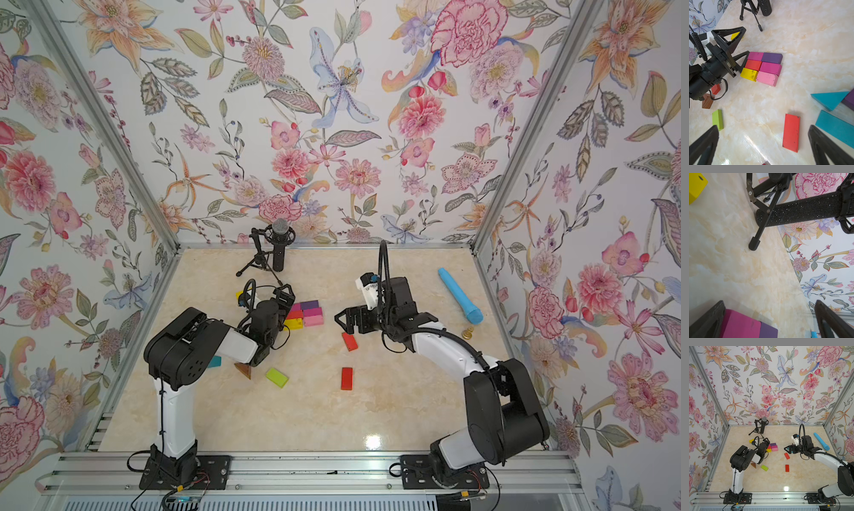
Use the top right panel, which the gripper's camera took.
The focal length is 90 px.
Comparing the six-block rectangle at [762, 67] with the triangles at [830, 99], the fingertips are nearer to the triangles.
